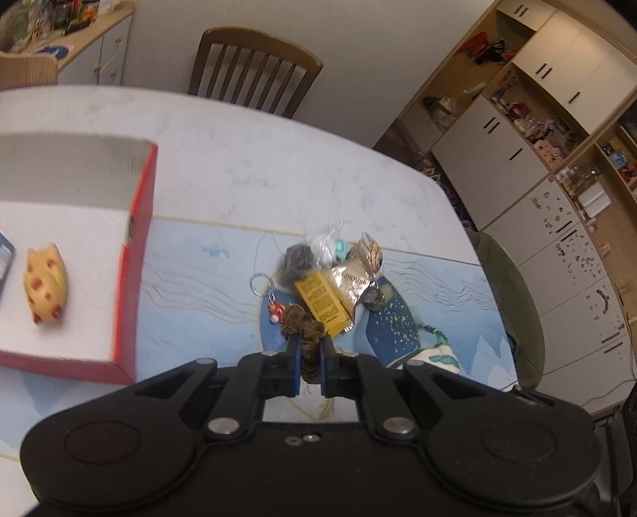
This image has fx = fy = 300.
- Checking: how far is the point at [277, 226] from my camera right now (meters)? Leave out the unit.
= 0.400
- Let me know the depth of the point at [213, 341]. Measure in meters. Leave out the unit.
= 0.286
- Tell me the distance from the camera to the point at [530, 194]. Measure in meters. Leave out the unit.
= 1.650
